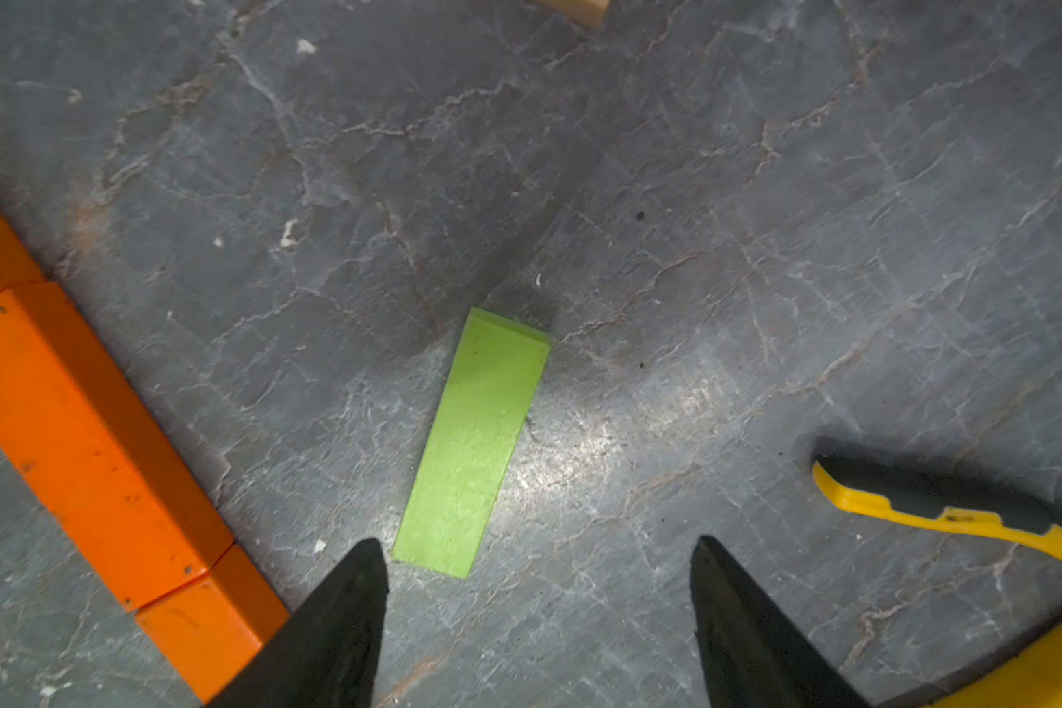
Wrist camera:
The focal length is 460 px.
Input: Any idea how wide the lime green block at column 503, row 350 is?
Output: Around 2.4 cm across.
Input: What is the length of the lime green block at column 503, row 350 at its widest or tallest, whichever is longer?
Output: I'd say 7.7 cm.
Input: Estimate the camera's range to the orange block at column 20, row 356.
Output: It's roughly 12.5 cm from the lens.
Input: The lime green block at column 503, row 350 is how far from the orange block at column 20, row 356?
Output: It's about 13.2 cm.
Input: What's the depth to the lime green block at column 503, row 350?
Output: The depth is 12.9 cm.
